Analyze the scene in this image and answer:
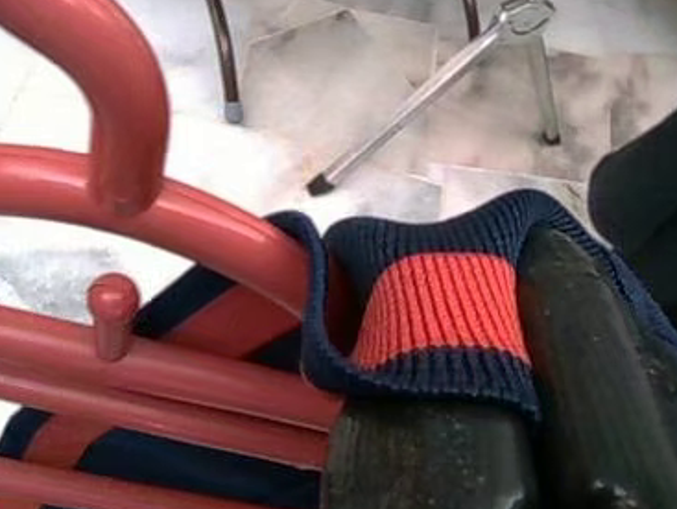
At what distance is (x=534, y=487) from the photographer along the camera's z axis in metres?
0.055

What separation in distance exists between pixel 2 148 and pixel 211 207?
0.94 inches

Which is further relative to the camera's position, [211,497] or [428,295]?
[211,497]

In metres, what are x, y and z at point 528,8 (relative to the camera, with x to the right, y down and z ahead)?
(0.227, -0.293, 0.880)

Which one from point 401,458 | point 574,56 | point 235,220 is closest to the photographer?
point 401,458

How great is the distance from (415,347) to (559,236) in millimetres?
26

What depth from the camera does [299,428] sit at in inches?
4.88

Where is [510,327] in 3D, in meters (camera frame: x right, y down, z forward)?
(0.015, 0.006, 0.065)

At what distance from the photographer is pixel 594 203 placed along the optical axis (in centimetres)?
69.4

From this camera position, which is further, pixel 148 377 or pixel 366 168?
pixel 366 168

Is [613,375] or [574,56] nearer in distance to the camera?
[613,375]

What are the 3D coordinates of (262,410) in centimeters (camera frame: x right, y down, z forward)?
(-1.1, 2.4, 11.7)

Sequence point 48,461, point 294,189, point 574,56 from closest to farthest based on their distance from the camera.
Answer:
point 48,461, point 294,189, point 574,56

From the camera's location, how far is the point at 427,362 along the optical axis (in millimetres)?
61

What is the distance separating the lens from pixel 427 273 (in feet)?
0.242

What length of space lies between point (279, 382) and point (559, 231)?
0.053m

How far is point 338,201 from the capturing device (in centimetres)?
104.4

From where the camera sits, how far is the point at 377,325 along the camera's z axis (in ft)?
0.225

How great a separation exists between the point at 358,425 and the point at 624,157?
2.151 ft

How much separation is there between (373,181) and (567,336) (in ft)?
3.346

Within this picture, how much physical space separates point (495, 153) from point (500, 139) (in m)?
0.034

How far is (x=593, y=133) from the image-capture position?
4.069 feet

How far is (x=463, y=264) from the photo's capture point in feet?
0.243
